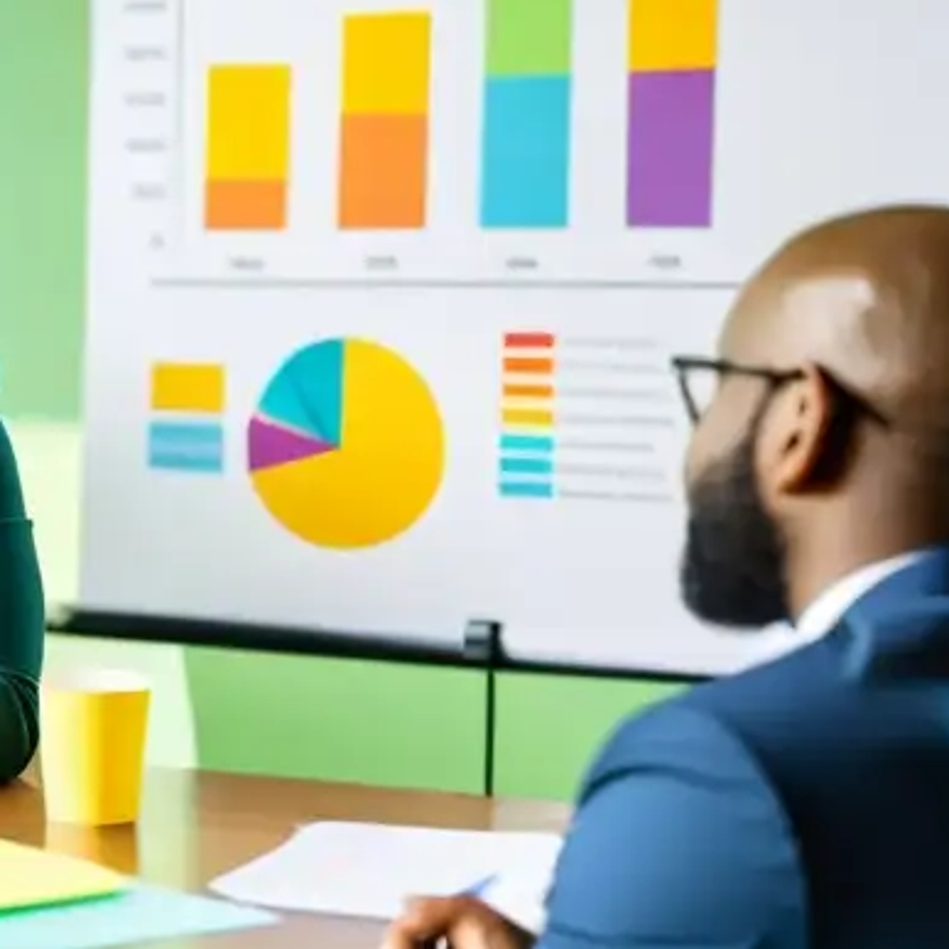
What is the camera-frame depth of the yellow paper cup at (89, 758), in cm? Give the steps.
Edges: (95, 669), (95, 829)
Actual span across the line of sight ~ 12.5 cm
Apparent span = 829 - 669 = 160 px
Focal length ~ 2820 px
Distance = focal length * actual span / apparent span = 2820 * 12.5 / 160 = 220.3 cm
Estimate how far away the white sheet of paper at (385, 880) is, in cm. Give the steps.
Edges: (210, 883), (543, 900)
Actual span across the line of sight ~ 23.8 cm
Apparent span = sqrt((543 - 210)**2 + (900 - 883)**2) = 333 px
Distance = focal length * actual span / apparent span = 2820 * 23.8 / 333 = 201.5 cm
